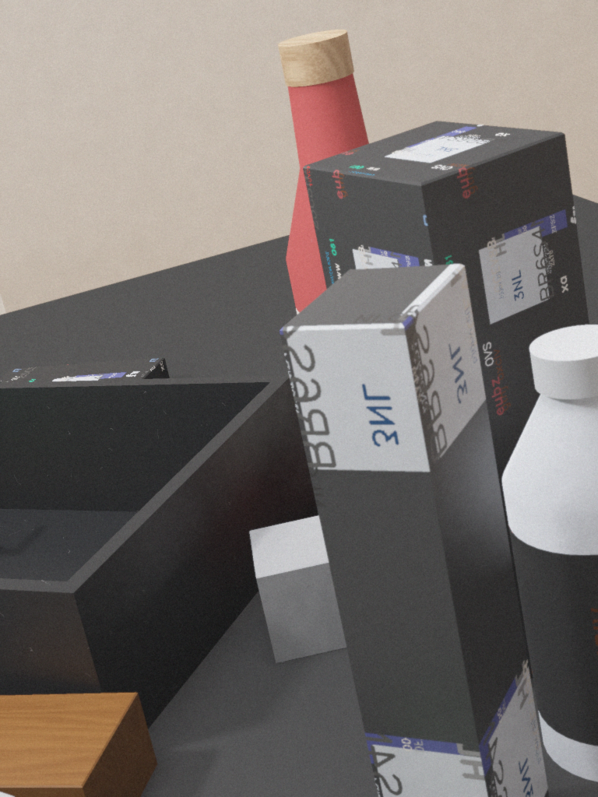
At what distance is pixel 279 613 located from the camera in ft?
1.930

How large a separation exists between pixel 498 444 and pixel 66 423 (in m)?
0.302

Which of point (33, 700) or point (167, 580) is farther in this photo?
point (167, 580)

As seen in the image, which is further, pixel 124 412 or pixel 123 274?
pixel 123 274

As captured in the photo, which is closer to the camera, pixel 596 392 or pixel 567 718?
pixel 596 392

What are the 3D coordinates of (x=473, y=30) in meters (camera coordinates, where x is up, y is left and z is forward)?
(1.020, -0.485, 4.000)

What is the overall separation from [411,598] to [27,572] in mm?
356

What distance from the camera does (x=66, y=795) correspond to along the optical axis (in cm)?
48.9

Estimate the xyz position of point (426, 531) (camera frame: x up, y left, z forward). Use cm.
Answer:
(-3.6, -3.4, 38.8)

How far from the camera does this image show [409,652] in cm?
40.8

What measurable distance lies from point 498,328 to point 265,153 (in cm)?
345.3

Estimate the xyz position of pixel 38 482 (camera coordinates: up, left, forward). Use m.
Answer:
(-0.045, 0.140, 0.774)

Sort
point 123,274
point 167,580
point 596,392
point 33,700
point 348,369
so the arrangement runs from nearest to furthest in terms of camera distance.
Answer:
point 348,369
point 596,392
point 33,700
point 167,580
point 123,274

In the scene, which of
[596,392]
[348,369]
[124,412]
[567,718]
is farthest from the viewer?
[124,412]

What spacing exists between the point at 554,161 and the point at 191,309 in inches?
23.66

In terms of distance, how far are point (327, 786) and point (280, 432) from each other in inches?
8.13

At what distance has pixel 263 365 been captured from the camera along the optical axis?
93.3 cm

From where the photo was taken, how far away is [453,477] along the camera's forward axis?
1.295 ft

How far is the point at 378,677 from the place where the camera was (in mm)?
417

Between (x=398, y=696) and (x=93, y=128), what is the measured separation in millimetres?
3435

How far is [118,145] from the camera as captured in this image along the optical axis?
12.303 feet

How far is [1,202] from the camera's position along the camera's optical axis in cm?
368.7

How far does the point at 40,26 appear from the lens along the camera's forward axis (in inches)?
141.58
